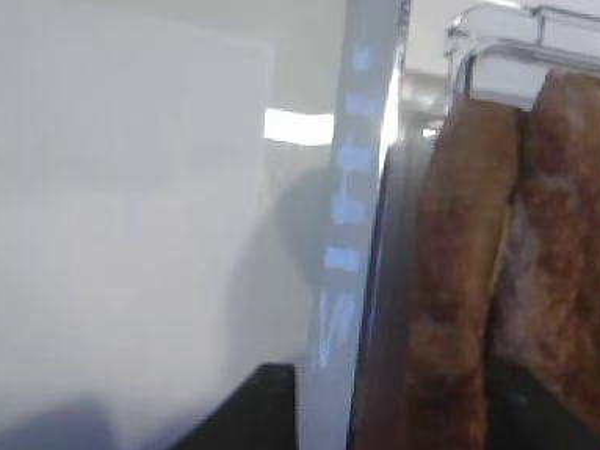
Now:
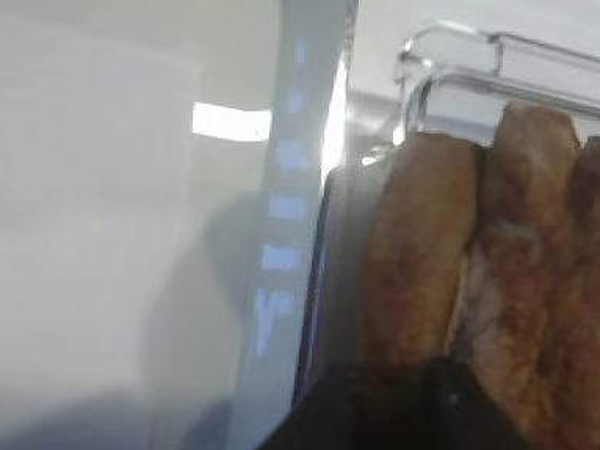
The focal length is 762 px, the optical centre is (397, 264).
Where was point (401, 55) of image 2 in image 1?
[450, 31]
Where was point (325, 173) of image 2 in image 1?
[384, 150]
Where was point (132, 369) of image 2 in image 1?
[216, 325]
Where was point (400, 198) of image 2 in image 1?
[448, 156]
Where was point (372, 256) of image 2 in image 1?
[423, 207]
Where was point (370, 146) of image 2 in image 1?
[425, 122]
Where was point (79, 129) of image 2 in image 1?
[167, 112]
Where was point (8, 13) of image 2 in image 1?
[106, 11]
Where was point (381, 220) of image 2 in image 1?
[431, 176]
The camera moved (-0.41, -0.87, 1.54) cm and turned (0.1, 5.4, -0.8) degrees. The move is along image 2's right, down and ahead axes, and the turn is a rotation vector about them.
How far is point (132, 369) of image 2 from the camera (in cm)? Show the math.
In image 1: (216, 325)
Lens distortion: small
Without the rotation = (216, 325) rotated by (-0.1, -5.4, 0.8) degrees = (137, 325)
Shift in y = 325 - 369 = -44 px
Pixels from centre = 325 - 264 = 61 px
Depth = (focal length * move down - pixels from centre * move ahead) / shift = (762 * (-0.87) - 61 * 1.54) / (-44) = (-662.94 - 93.94) / (-44) = -756.88 / (-44) = 17.2 cm
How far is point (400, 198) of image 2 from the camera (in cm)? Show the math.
In image 1: (448, 156)
Lens distortion: small
Without the rotation = (448, 156) rotated by (-0.1, -5.4, 0.8) degrees = (378, 158)
Shift in y = 158 - 198 = -40 px
Pixels from centre = 158 - 264 = -106 px
Depth = (focal length * move down - pixels from centre * move ahead) / shift = (762 * (-0.87) - (-106) * 1.54) / (-40) = (-662.94 - (-163.24)) / (-40) = -499.7 / (-40) = 12.5 cm
